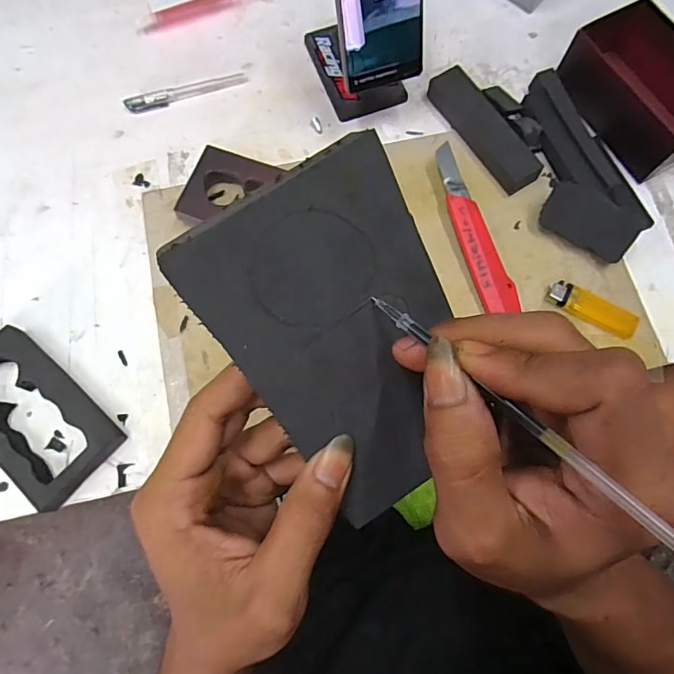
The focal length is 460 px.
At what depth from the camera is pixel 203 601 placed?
7.00 inches

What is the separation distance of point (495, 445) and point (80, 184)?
0.51 metres

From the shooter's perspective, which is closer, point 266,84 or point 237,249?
point 237,249

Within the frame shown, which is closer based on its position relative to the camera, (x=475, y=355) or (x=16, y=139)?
(x=475, y=355)

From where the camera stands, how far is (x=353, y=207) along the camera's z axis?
6.01 inches

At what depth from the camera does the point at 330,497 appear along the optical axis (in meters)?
0.18

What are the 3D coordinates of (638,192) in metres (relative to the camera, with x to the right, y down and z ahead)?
(0.313, -0.150, 0.478)

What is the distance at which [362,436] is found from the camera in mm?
193

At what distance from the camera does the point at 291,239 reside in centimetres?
15.1

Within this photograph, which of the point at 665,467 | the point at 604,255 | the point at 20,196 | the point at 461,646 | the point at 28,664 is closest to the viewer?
the point at 665,467

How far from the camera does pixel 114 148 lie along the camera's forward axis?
0.50 meters

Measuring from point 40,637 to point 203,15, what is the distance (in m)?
1.25

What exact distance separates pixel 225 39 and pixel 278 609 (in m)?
0.59

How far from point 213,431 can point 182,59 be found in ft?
1.66

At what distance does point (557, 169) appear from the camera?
1.569 ft

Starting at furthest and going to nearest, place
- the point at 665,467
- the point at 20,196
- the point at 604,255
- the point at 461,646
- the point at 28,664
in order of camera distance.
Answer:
the point at 28,664, the point at 20,196, the point at 604,255, the point at 461,646, the point at 665,467

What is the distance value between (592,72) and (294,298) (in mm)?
496

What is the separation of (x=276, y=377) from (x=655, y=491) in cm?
12.0

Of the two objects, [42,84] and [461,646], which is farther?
[42,84]

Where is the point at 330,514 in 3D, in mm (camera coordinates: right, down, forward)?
(-2, 69, 179)

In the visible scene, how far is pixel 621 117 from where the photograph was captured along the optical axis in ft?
1.55

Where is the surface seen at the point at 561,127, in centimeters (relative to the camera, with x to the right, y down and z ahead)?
(23.3, -21.7, 47.9)

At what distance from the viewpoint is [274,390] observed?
17.2 centimetres
